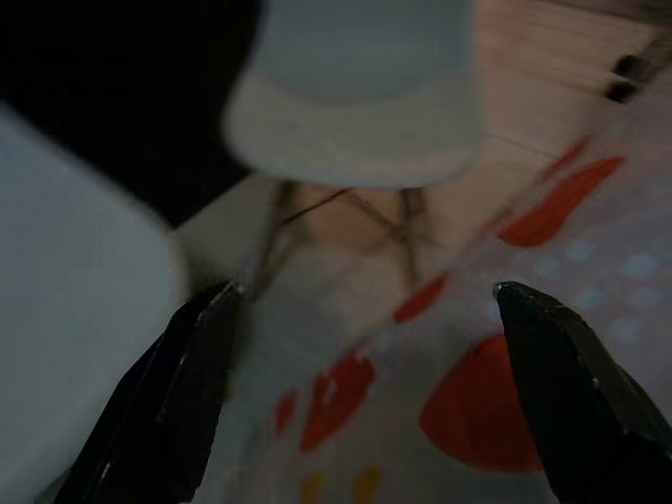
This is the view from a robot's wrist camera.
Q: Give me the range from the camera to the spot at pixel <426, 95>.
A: 81.8 cm
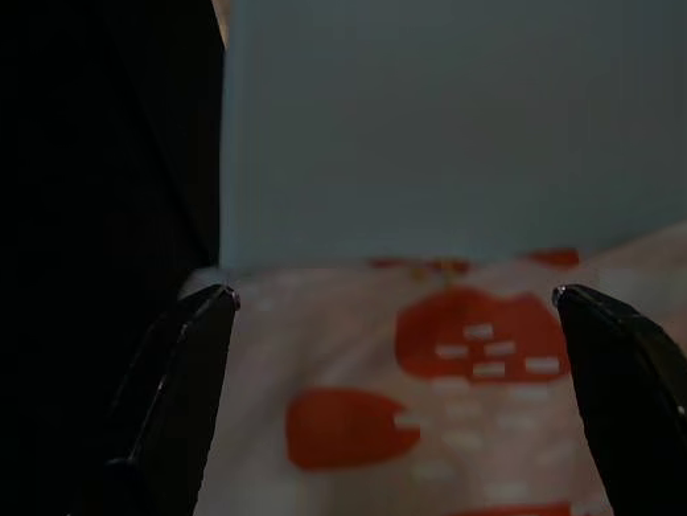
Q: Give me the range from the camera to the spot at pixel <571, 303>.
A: 10.3 cm
